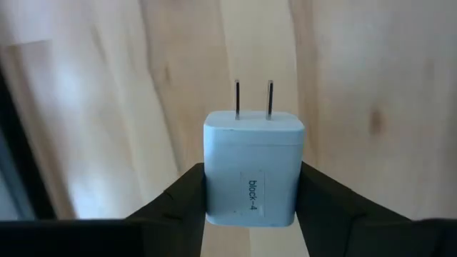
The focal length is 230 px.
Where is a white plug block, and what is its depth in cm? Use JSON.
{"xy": [251, 154], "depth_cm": 8.4}
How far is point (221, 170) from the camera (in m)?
0.09
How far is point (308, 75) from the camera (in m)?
0.15
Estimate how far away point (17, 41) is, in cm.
17.7
